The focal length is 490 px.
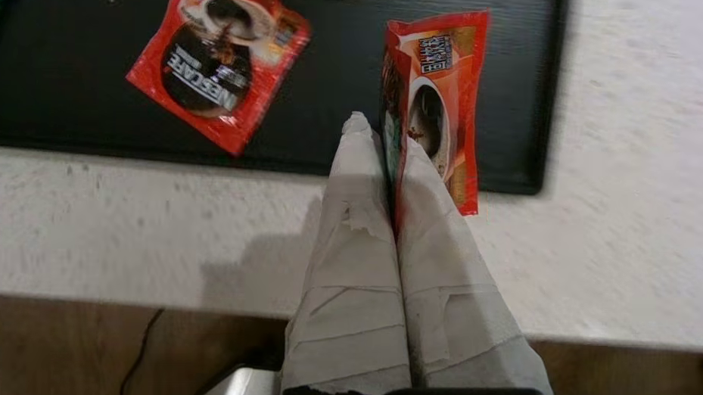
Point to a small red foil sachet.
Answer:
(440, 99)

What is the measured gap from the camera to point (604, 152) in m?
0.219

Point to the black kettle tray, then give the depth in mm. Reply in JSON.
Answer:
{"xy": [523, 61], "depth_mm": 210}

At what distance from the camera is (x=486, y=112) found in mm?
216

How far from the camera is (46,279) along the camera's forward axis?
25.8 cm

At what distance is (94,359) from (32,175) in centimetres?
99.8

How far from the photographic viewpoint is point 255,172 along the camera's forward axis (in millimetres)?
236

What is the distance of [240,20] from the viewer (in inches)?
8.21

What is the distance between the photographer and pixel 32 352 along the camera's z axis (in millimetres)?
1075

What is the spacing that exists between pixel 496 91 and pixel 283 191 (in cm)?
10.8

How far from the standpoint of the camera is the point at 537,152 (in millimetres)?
216

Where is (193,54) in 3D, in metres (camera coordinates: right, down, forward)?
(-0.071, -0.064, 0.213)

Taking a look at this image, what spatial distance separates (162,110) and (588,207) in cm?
20.4

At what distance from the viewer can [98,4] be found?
222 millimetres

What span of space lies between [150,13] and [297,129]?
0.086 meters

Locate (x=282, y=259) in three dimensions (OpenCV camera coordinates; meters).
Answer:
(-0.035, 0.031, 0.244)
